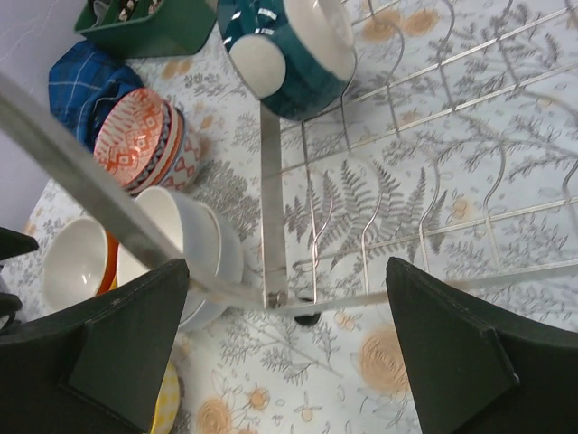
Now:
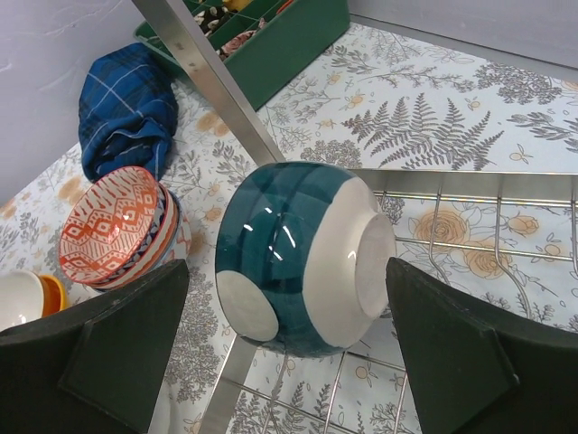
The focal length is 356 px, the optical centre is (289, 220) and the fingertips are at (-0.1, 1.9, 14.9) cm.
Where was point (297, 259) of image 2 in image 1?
[278, 2]
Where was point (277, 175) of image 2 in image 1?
out of view
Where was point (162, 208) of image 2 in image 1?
[167, 117]
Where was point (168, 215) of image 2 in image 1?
[174, 121]
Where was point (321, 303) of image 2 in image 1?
[305, 29]
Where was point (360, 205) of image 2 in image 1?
out of view
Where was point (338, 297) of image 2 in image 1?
[318, 28]
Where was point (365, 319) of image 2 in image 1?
[346, 50]
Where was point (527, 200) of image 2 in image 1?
out of view
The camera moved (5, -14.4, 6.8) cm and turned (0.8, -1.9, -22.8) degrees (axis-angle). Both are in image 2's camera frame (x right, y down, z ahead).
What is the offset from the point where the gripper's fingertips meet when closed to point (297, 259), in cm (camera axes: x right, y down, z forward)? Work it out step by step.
Match in image 1: (278, 2)
Lens distortion: small
With the camera's turn undone = (278, 2) rotated by (-0.8, 1.9, 22.8) degrees = (373, 23)
Parallax in y = 23 − 259 = -236 px
Pixels from centre = 23 − 220 = -197 px
Depth = (focal length × move down − pixels from centre × move ahead) / parallax = (356 × (-14.4) − (-197) × 6.8) / (-236) = (-5126.4 − (-1339.6)) / (-236) = -3786.8 / (-236) = 16.0 cm
Right of the camera = (x − centre x) × depth / focal length = (297 − 289) × 16.0 / 356 = 0.4 cm
Down from the camera = (y − centre y) × depth / focal length = (259 − 220) × 16.0 / 356 = 1.8 cm
Offset = (right, down, depth) − fingertips = (0.4, 1.8, 16.0) − (-0.1, 1.9, 14.9) = (0.5, -0.1, 1.1) cm
Would closing now pinch that exact spot? maybe
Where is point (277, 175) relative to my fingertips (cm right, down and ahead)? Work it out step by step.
Match in image 1: out of view, so can't triangulate
Estimated depth ≈ 18.1 cm
Right of the camera = (x − centre x) × depth / focal length = (277 − 289) × 18.1 / 356 = -0.6 cm
Down from the camera = (y − centre y) × depth / focal length = (175 − 220) × 18.1 / 356 = -2.3 cm
Offset = (right, down, depth) − fingertips = (-0.6, -2.3, 18.1) − (-0.1, 1.9, 14.9) = (-0.5, -4.2, 3.2) cm
Would closing now pinch that exact spot? no
